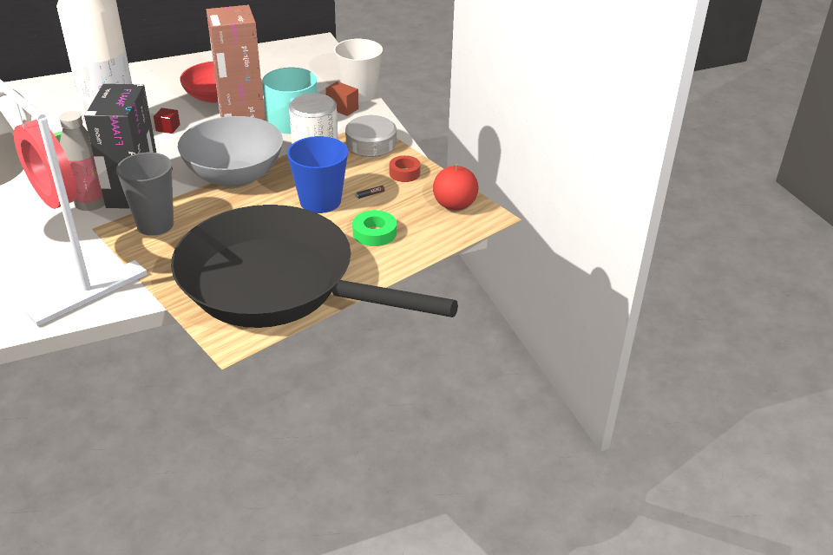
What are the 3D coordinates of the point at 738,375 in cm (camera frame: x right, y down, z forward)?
(69.6, 21.3, 201.5)

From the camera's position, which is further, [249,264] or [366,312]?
[366,312]

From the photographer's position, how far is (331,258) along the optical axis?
51.64 inches

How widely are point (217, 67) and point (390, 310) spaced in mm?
810

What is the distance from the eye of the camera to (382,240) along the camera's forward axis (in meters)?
1.350

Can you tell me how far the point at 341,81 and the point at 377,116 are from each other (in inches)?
5.73

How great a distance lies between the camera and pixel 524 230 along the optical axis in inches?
76.29

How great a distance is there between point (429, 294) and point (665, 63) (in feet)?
3.206

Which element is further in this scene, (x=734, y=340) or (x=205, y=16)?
(x=734, y=340)

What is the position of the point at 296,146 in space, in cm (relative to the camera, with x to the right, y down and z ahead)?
(-18.1, -19.8, 140.4)

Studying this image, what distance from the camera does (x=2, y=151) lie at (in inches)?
48.11

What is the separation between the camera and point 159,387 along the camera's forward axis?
195.9cm

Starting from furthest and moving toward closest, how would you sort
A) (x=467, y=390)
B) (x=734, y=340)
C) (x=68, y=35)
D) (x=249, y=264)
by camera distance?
(x=734, y=340) > (x=467, y=390) > (x=68, y=35) > (x=249, y=264)

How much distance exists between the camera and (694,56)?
1.318 metres

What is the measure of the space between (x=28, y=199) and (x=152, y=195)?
254mm

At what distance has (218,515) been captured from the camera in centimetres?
171.0

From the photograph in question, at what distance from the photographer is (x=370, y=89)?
1.678 m

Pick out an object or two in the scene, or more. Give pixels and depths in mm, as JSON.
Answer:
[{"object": "battery", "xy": [370, 192], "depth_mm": 1448}]
